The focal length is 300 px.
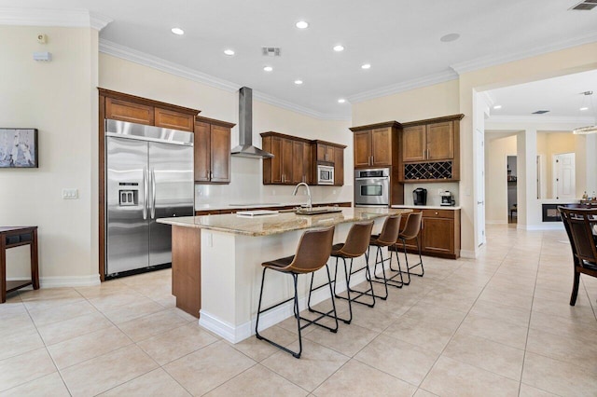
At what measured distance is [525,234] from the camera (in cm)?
775

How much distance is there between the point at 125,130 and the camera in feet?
12.9

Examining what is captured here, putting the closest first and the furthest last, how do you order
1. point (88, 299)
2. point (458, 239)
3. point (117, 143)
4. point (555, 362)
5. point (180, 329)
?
1. point (555, 362)
2. point (180, 329)
3. point (88, 299)
4. point (117, 143)
5. point (458, 239)

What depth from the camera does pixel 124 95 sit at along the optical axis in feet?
12.8

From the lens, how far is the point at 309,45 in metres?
4.32

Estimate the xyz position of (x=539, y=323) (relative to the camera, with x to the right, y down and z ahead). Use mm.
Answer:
(2068, 1076, 2555)

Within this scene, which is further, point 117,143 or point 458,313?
point 117,143

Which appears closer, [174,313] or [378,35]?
[174,313]

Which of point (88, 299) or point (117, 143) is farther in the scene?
point (117, 143)

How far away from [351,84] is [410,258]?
3.48 metres

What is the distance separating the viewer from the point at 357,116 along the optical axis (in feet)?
21.4

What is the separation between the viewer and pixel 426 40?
13.6ft

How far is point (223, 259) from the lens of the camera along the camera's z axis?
7.69ft

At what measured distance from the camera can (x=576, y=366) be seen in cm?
193

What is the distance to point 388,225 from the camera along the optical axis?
321 centimetres

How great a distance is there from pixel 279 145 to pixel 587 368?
554cm

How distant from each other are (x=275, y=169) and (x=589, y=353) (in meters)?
5.28

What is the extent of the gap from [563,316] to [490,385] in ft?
5.25

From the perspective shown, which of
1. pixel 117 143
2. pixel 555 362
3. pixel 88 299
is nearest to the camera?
pixel 555 362

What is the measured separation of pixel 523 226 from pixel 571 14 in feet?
22.1

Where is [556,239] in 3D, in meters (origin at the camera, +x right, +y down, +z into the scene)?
(6.02, 0.95, 6.95)

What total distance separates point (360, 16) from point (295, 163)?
11.8 feet

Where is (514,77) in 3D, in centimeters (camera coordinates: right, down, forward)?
(331, -185, 457)
